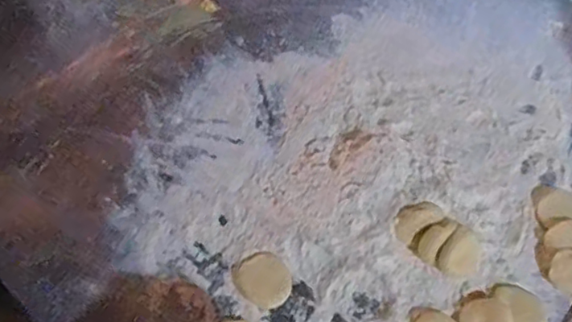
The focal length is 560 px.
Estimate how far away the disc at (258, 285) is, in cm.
49.2
